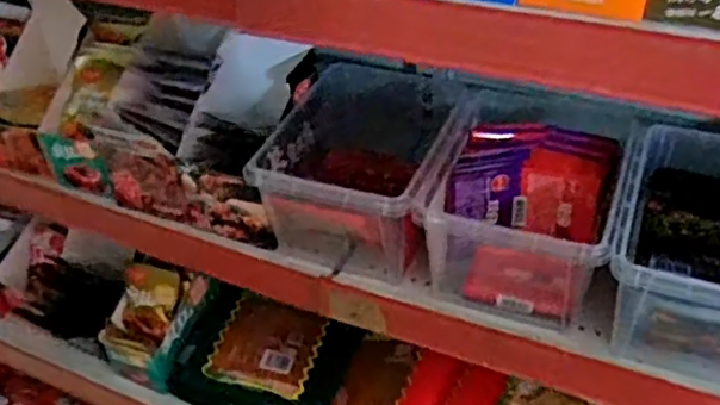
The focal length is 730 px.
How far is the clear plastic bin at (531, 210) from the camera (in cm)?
68.3
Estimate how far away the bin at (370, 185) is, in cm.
73.7
